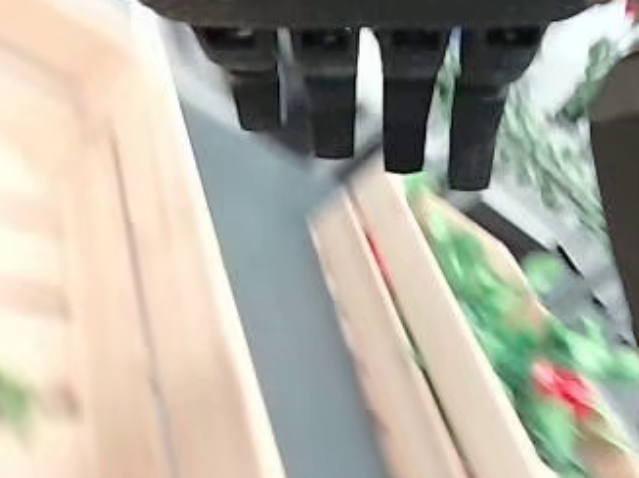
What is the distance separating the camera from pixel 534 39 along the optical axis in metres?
0.100

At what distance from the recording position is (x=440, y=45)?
11.5 cm

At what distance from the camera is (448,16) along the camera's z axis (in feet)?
0.245

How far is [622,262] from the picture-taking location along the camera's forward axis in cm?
7.9

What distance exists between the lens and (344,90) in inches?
5.54

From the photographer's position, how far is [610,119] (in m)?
0.066

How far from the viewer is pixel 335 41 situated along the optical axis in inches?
4.77

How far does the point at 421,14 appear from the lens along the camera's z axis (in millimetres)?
75

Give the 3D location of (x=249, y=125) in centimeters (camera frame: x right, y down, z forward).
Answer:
(-1.9, -3.1, 16.2)

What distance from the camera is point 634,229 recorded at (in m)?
0.072
